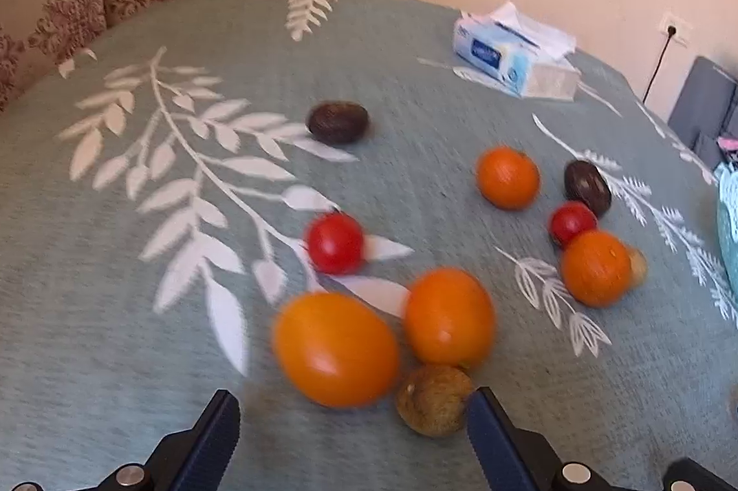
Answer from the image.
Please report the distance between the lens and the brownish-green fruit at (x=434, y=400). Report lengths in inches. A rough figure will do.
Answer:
Approx. 5 in.
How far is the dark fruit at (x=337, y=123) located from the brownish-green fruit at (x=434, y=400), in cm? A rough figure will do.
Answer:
Approx. 17 cm.
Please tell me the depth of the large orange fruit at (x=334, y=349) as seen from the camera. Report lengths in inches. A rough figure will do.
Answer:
Approx. 5 in.
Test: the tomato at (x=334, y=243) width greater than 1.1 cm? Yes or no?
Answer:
Yes.
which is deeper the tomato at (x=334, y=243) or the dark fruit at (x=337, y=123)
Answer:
The dark fruit.
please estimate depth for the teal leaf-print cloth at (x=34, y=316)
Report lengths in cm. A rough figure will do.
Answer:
Approx. 14 cm.
